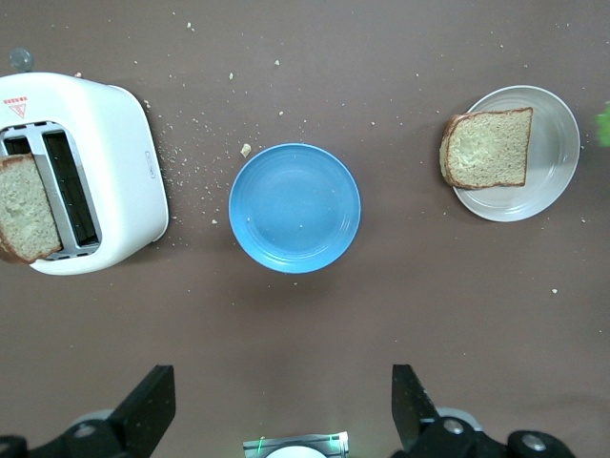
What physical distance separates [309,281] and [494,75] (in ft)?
1.375

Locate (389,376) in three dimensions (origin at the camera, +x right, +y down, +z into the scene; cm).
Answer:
(14.6, 25.7, 66.1)

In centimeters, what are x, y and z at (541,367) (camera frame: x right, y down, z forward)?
(42.3, 24.4, 66.3)

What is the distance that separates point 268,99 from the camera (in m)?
0.538

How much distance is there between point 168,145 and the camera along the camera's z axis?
55.0cm

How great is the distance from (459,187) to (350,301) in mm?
251

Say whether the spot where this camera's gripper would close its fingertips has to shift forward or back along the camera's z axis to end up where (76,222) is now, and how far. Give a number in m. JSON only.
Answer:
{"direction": "forward", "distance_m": 0.257}

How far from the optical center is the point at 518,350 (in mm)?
653

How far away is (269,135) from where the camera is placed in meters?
0.551

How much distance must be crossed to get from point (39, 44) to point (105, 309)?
40.6 cm

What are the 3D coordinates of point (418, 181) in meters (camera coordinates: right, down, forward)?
(0.172, -0.080, 0.574)

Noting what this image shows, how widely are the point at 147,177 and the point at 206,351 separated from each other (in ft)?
1.037

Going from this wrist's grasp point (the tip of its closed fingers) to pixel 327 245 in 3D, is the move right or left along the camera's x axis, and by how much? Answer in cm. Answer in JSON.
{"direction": "right", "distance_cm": 4.1}

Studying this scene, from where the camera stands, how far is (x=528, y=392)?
0.676 metres

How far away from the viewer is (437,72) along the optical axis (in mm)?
534

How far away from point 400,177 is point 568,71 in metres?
0.285

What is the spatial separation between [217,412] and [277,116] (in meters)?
0.530

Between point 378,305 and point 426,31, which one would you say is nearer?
point 426,31

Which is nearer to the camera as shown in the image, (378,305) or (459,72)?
(459,72)

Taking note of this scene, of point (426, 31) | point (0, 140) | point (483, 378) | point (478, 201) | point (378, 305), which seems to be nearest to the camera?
point (0, 140)

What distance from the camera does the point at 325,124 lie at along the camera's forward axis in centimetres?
54.9

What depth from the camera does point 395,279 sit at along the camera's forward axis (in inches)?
24.16

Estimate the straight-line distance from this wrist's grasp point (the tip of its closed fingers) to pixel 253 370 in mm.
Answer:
527

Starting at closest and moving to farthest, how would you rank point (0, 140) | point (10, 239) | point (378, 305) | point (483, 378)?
point (10, 239)
point (0, 140)
point (378, 305)
point (483, 378)

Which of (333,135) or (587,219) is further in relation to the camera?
(587,219)

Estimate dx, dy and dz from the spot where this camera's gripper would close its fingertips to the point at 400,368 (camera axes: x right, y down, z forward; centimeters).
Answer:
(4.6, -1.0, -2.3)

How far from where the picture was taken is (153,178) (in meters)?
0.523
